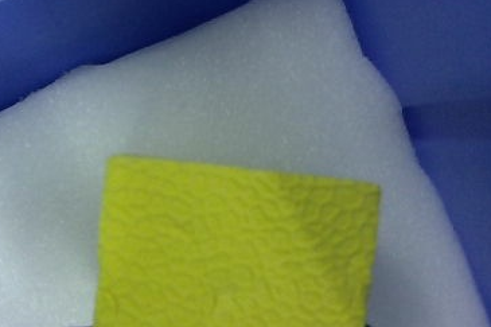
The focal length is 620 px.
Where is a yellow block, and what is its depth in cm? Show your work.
Position in the image: (229, 316)
Edge pixels: (96, 297), (365, 322)
Span in the image = sqrt((365 - 96)**2 + (322 - 297)**2) = 270 px
Actual span ~ 5.8 cm
Distance from the camera = focal length * actual span / span in the image = 620 * 5.8 / 270 = 13.3 cm
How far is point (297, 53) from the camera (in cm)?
20.6
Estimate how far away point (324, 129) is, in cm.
20.6
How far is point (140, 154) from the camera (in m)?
0.206
